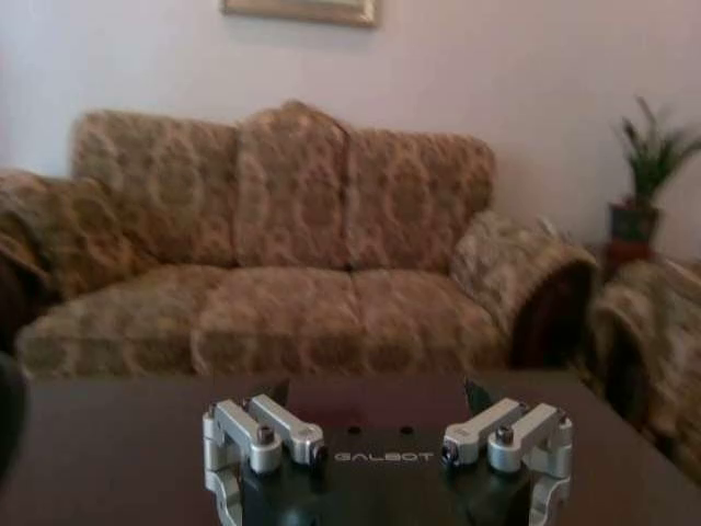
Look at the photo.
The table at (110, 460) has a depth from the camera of fifty-nine centimetres.
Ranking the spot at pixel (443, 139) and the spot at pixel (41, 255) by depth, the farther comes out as the spot at pixel (443, 139).
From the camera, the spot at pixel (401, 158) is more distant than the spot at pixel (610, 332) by fifty-eight centimetres.
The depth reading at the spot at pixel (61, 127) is one hundred eighty-seven centimetres.
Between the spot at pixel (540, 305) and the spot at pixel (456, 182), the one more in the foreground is the spot at pixel (540, 305).
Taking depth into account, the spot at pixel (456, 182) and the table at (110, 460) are one hundred fifty-nine centimetres apart.
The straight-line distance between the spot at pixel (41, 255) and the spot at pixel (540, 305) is one hundred seventy-four centimetres.
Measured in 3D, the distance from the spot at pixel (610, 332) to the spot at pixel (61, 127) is two hundred fifty-eight centimetres.
